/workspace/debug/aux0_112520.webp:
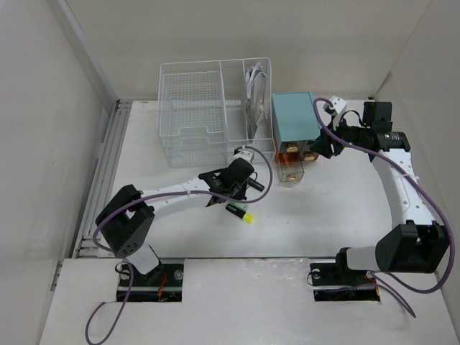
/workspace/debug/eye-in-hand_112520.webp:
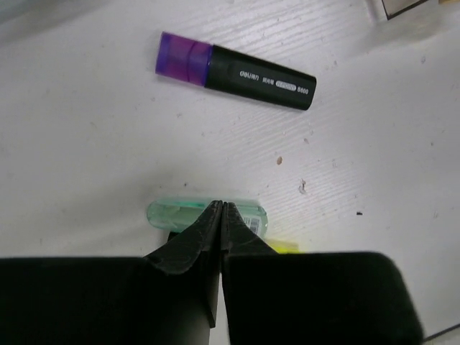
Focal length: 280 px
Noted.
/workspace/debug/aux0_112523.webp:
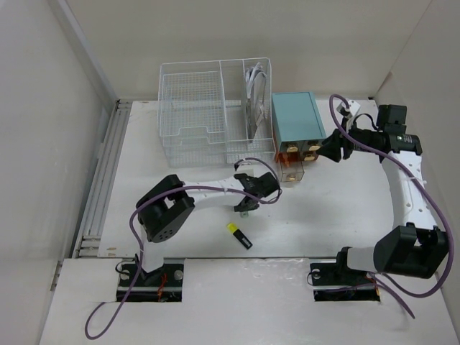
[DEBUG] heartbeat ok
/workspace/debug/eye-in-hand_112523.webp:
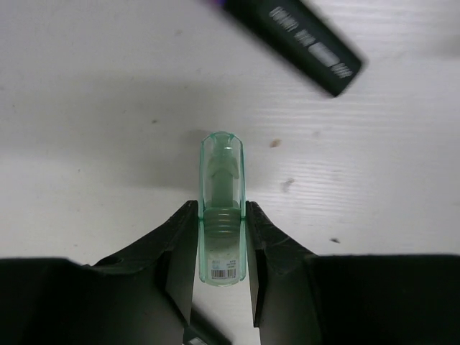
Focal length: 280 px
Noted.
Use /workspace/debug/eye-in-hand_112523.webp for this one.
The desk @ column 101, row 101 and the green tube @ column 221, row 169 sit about 82 mm from each other.
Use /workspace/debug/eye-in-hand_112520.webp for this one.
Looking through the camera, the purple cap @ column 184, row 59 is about 172 mm away.
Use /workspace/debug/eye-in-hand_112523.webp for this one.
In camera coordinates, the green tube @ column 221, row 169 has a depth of 139 mm.
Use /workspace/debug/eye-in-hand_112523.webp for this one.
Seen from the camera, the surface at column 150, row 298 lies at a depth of 60 mm.
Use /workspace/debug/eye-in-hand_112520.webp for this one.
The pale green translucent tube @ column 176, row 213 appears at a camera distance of 199 mm.
